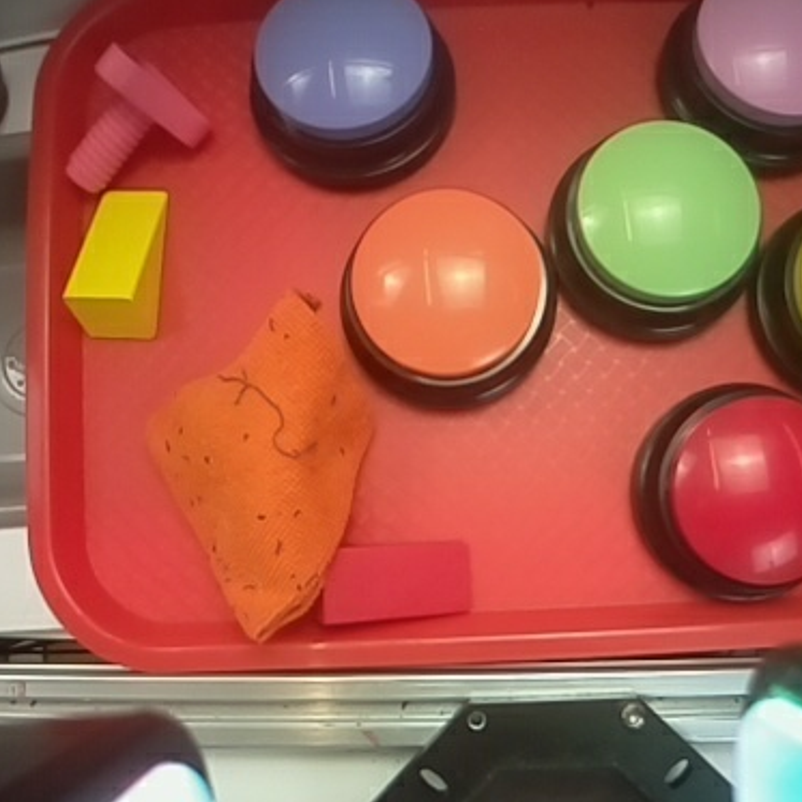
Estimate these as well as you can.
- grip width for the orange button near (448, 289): 3.1 in
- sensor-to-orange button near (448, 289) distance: 10.4 in
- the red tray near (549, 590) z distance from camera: 11.7 in
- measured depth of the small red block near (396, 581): 11.2 in
